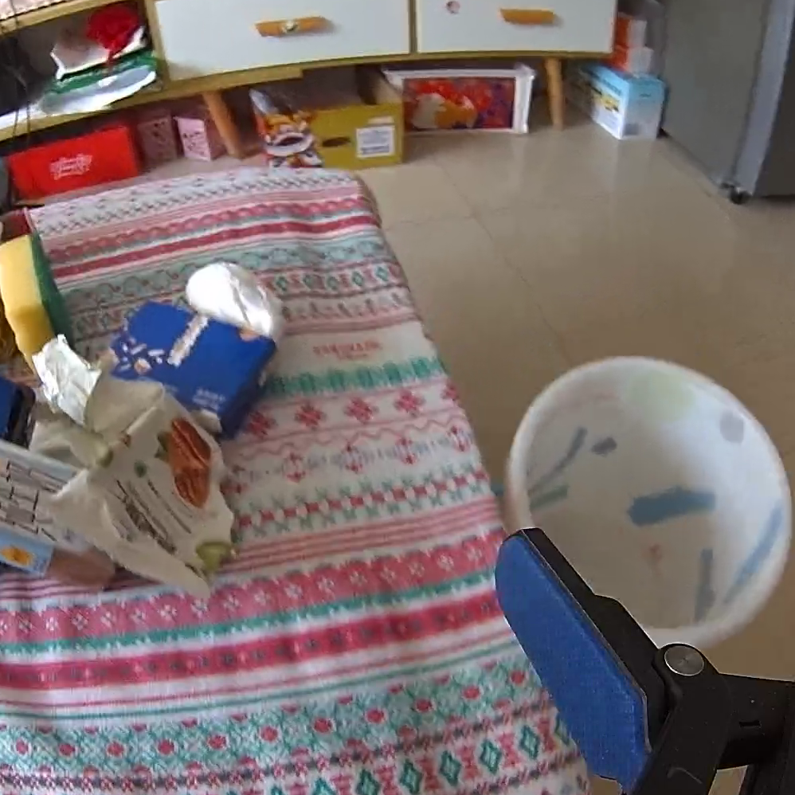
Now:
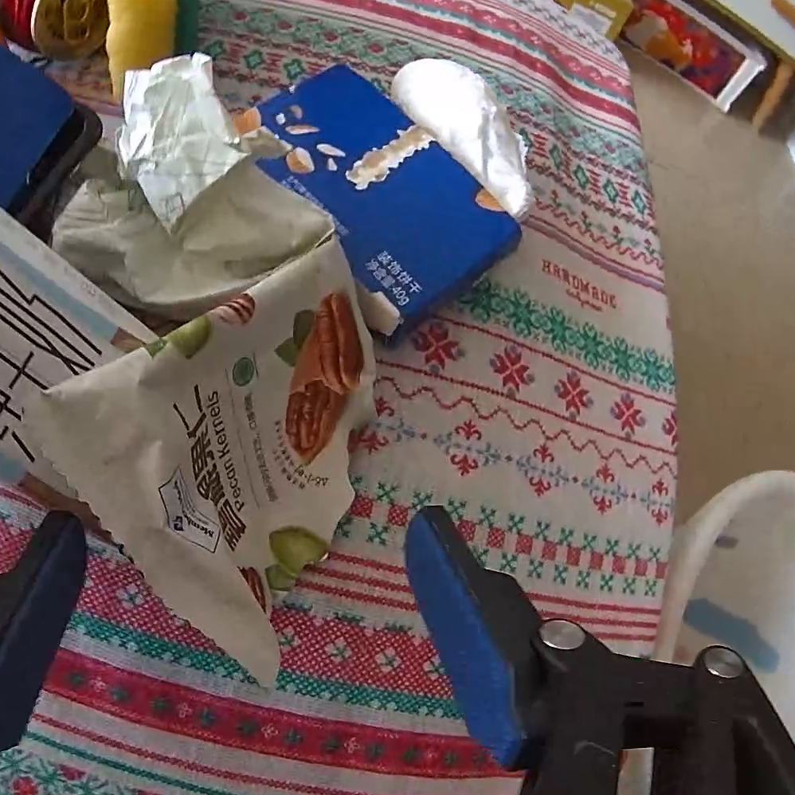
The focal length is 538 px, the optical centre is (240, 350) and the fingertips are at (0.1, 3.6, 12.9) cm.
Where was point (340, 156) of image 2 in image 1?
[162, 353]
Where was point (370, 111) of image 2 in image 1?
[169, 322]
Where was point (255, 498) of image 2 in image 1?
[177, 533]
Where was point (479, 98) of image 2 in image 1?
[229, 279]
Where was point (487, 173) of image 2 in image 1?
[247, 319]
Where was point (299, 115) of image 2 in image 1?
[134, 341]
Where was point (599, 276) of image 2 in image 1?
[359, 336]
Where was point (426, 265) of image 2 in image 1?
[225, 384]
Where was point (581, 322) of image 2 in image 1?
[353, 368]
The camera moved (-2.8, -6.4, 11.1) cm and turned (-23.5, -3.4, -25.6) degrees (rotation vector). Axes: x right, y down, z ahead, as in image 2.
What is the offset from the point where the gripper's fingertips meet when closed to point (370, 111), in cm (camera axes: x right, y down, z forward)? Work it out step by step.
In image 1: (169, 322)
Lens distortion: too large to triangulate
Depth: about 15.4 cm
Right of the camera: about 4.1 cm
Down from the camera: about -7.5 cm
Offset = (right, down, depth) - fingertips = (4.1, -7.5, 15.4) - (0.1, 3.6, 12.9) = (4.0, -11.1, 2.5) cm
Is that point where the fingertips would close? no
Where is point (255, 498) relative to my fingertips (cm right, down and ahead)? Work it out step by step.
In image 1: (177, 533)
Lens distortion: small
With the camera's turn undone = (177, 533) rotated by (23.5, 3.4, 25.6) degrees = (189, 276)
Parallax in y = 276 - 498 = -222 px
Pixels from centre = 276 - 350 = -74 px
Depth = (focal length * move down - pixels from centre * move ahead) / parallax = (538 * (-6.4) - (-74) * 11.1) / (-222) = (-3443.2 - (-821.4)) / (-222) = -2621.8 / (-222) = 11.8 cm
Right of the camera: about 0.4 cm
Down from the camera: about 3.4 cm
Offset = (right, down, depth) - fingertips = (0.4, 3.4, 11.8) - (0.1, 3.6, 12.9) = (0.3, -0.2, -1.1) cm
Is that point where the fingertips would close? yes
